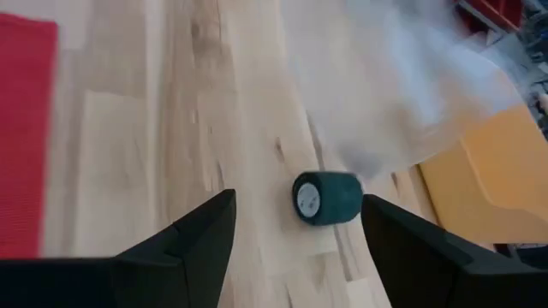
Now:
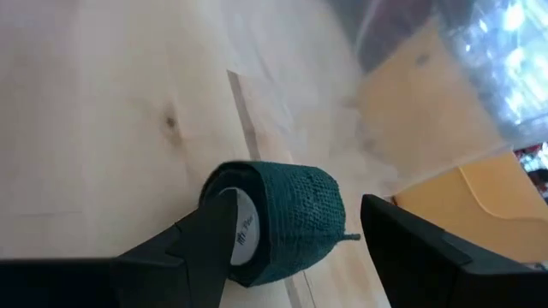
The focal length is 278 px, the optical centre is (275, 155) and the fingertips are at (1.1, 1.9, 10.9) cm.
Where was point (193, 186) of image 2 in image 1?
[290, 179]
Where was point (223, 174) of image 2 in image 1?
[304, 178]
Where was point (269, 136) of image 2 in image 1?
[328, 151]
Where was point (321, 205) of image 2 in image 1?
[351, 194]
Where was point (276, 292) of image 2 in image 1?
[328, 229]
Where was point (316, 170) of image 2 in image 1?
[350, 177]
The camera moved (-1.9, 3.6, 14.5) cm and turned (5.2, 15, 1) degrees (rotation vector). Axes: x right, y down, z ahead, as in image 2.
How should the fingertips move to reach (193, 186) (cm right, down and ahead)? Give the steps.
In image 1: (290, 179)
Lens distortion: small
Corrected for the turn = (290, 179) rotated by (-5.2, -15, -1) degrees = (217, 206)
Disparity in x = 217 − 193 = 24 px
Pixels from centre = 217 − 275 = -58 px
Depth = (focal length × move right − pixels from centre × move ahead) ÷ disparity = (278 × (-1.9) − (-58) × 14.5) ÷ 24 = (-528.2 − (-841)) ÷ 24 = 312.8 ÷ 24 = 13.0 cm
Right of the camera = (x − centre x) × depth ÷ focal length = (193 − 275) × 13.0 ÷ 278 = -3.8 cm
Down from the camera = (y − centre y) × depth ÷ focal length = (186 − 155) × 13.0 ÷ 278 = 1.4 cm
From the fingertips = (right, down, depth) − fingertips = (-3.8, 1.4, 13.0) − (1.1, 1.9, 10.9) = (-4.9, -0.5, 2.1) cm
Between the fingers? no
